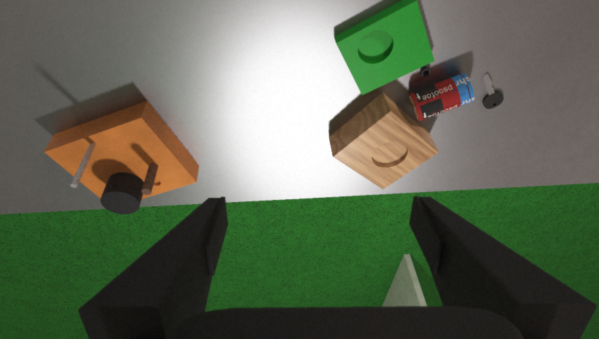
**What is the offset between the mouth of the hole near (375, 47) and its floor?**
6 millimetres

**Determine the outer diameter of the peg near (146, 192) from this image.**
10 millimetres

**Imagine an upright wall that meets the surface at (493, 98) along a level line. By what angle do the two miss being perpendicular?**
0 degrees

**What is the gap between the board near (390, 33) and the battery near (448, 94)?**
28 millimetres

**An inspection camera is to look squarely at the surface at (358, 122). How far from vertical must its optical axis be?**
90 degrees

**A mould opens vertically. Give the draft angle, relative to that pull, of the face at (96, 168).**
90 degrees

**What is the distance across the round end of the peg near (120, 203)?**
42 millimetres

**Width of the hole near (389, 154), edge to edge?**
44 millimetres

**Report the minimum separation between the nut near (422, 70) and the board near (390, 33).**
10 millimetres

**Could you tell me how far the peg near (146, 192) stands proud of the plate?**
40 millimetres

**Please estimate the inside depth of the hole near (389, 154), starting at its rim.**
5 millimetres

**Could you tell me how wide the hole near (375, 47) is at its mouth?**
36 millimetres

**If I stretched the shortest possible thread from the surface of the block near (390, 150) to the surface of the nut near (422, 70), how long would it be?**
42 millimetres

